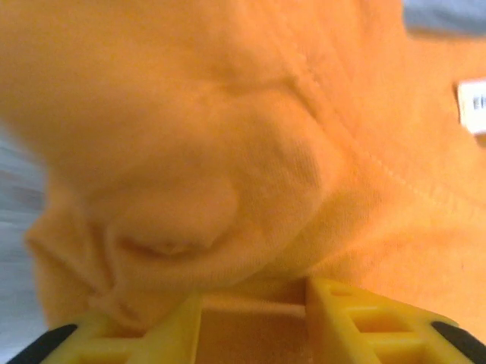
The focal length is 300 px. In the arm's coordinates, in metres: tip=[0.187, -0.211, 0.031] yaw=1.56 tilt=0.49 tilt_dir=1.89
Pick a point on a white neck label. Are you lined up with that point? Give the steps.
White neck label: at (472, 105)
Going straight down, the gripper lands at: (250, 294)
Offset right in the image ≈ 0.091 m
Offset up in the image ≈ 0.055 m
Image right, in the arm's axes = (cos(yaw), sin(yaw)) = (cos(1.56), sin(1.56)) = (0.011, 1.000)
Image up, in the arm's axes = (-sin(yaw), cos(yaw)) = (-1.000, 0.011)
Move = offset right · image right + offset up · image up = 0.091 · (0.011, 1.000) + 0.055 · (-1.000, 0.011) = (-0.054, 0.092) m
Goal = tip + move = (0.187, -0.211) + (-0.054, 0.092) = (0.133, -0.119) m
Length of the move = √((-0.054)² + 0.092²) = 0.107 m
Lined up (within 0.02 m)? 0.107 ≥ 0.02, so no
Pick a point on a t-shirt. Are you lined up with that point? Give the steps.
T-shirt: at (243, 152)
Going straight down, the gripper lands at: (250, 294)
Offset right in the image ≈ -0.001 m
Offset up in the image ≈ 0.045 m
Image right, in the arm's axes = (cos(yaw), sin(yaw)) = (cos(1.56), sin(1.56)) = (0.011, 1.000)
Image up, in the arm's axes = (-sin(yaw), cos(yaw)) = (-1.000, 0.011)
Move = offset right · image right + offset up · image up = -0.001 · (0.011, 1.000) + 0.045 · (-1.000, 0.011) = (-0.045, -0.001) m
Goal = tip + move = (0.187, -0.211) + (-0.045, -0.001) = (0.142, -0.212) m
Length of the move = √((-0.045)² + (-0.001)²) = 0.045 m
Lined up (within 0.02 m)? 0.045 ≥ 0.02, so no
